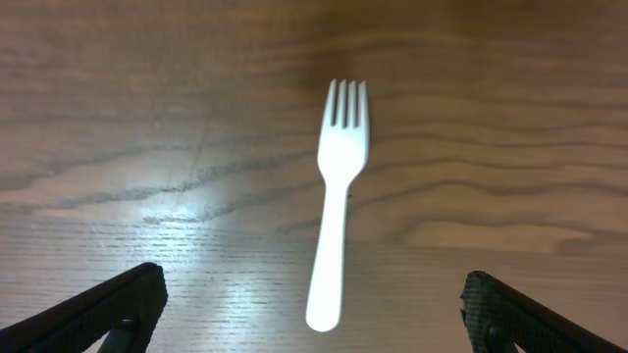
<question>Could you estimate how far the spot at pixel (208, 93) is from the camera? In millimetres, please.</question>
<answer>170 mm</answer>
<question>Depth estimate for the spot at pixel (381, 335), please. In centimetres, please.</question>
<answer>22.4 cm</answer>
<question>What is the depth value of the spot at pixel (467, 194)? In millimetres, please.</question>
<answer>193 mm</answer>
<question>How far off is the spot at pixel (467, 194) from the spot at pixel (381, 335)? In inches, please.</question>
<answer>4.6 in</answer>
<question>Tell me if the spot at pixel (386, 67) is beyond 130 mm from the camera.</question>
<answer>yes</answer>
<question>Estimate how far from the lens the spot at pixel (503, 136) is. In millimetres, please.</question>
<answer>182 mm</answer>
